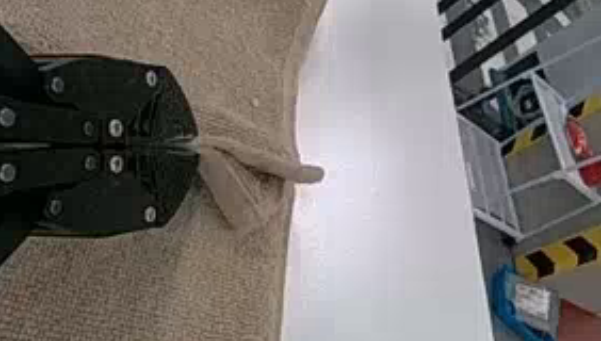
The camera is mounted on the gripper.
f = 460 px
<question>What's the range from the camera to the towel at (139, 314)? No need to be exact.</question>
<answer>20 cm.</answer>
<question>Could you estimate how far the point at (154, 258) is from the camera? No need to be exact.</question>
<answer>That's 21 cm.</answer>
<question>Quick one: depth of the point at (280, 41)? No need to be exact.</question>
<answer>Around 31 cm.</answer>
